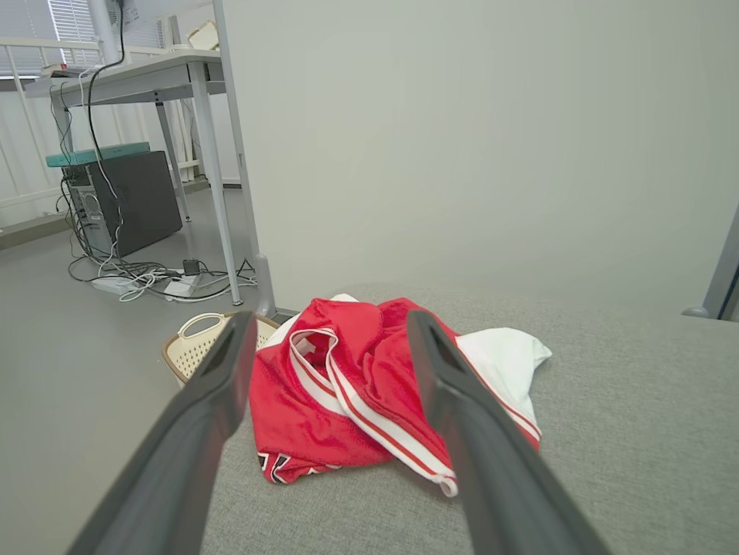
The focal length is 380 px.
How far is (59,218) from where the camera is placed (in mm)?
2159

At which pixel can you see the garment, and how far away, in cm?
[372,393], 24.8 cm

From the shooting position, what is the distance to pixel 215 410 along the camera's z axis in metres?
0.068

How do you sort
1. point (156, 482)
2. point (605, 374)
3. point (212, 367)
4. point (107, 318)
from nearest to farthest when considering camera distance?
1. point (156, 482)
2. point (212, 367)
3. point (605, 374)
4. point (107, 318)

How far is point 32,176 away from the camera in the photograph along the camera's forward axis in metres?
2.028

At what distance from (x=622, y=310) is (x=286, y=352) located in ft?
1.248

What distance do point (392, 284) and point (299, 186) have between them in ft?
1.471

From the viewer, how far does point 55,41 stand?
6.506ft

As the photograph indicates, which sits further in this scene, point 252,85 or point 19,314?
point 19,314

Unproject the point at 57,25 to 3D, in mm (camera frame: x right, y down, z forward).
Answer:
(-1797, -1466, 2029)

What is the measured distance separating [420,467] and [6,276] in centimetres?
216.6

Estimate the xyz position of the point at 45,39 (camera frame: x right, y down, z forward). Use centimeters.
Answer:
(-181.3, -134.5, 196.7)

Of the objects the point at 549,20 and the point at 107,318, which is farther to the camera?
the point at 107,318

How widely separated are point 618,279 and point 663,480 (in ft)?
1.911

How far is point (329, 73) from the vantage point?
763 millimetres

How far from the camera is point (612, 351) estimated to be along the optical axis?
0.349 m

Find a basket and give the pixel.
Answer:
(195, 350)

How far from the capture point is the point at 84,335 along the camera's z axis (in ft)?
3.612

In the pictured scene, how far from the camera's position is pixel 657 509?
0.688 feet
